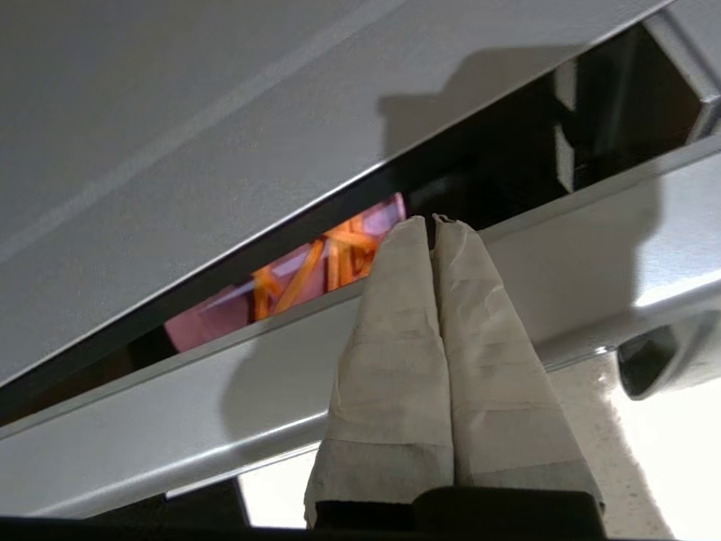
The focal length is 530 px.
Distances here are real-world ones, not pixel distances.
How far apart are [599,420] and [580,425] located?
0.51 inches

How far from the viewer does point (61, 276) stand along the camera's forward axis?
152 millimetres

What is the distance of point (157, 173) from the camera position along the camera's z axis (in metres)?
0.146

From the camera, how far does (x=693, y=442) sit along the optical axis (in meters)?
0.324

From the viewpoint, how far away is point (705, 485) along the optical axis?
0.318 m

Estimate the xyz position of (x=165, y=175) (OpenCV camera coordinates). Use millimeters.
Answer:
(-53, -26, 144)

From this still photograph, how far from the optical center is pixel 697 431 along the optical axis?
1.063ft

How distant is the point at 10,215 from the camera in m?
0.164

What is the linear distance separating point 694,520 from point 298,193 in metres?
0.339

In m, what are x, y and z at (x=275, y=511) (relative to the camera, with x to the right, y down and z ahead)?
(-0.068, 0.193, 0.425)

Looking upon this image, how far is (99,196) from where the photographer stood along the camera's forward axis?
0.151 meters

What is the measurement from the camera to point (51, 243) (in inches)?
6.10

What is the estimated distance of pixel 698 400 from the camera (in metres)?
0.327

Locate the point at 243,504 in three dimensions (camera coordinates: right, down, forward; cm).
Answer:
(-9.5, 19.1, 43.2)
